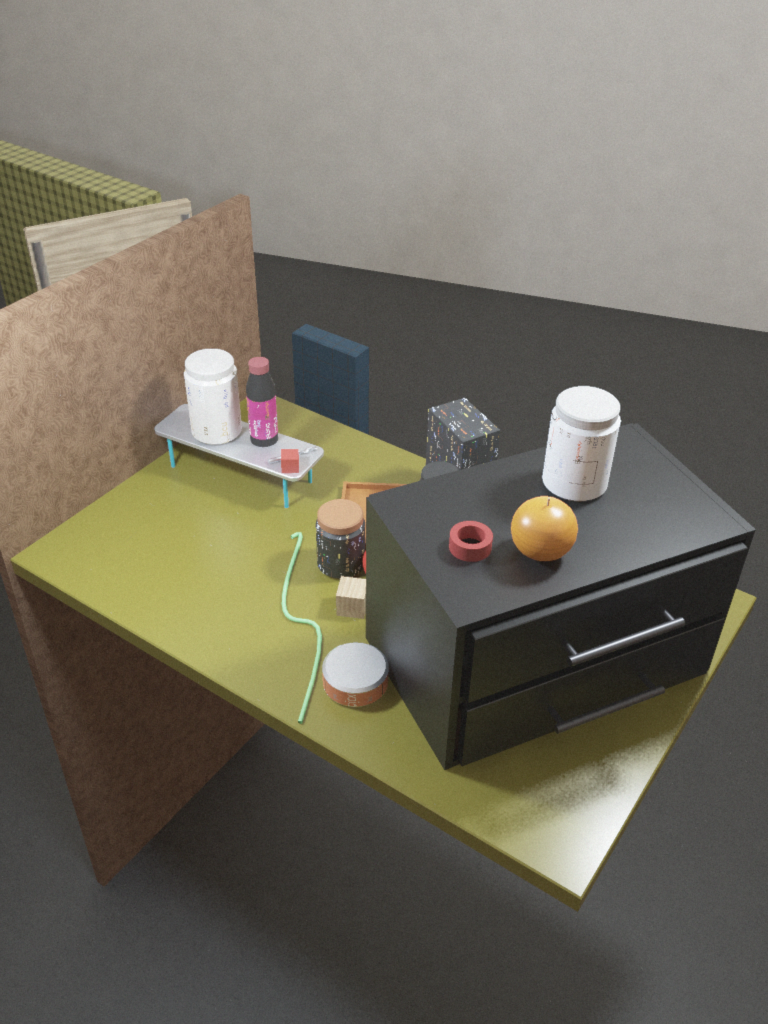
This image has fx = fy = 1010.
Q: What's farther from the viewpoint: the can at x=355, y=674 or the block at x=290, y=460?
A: The block
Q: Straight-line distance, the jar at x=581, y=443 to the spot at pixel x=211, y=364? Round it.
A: About 2 ft
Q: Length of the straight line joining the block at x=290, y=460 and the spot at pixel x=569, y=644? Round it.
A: About 2 ft
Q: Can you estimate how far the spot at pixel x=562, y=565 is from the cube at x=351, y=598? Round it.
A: About 1 ft
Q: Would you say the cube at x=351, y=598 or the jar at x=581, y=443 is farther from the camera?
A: The cube
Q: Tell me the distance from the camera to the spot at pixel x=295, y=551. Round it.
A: About 5 ft
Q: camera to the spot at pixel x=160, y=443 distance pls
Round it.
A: About 5 ft
